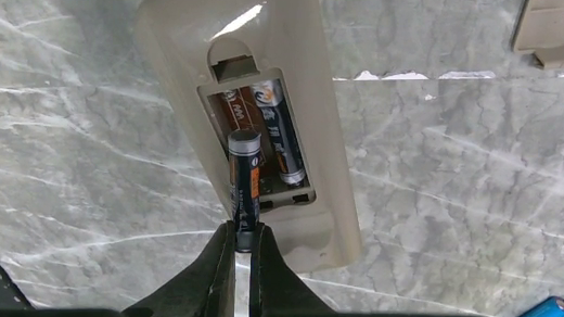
Laterally, the remote control @ (230, 42) lies away from the gripper tips by 2 mm to the left.
In the pointing direction, the distance still to close between the jaws and the remote control @ (230, 42) is 16 mm.
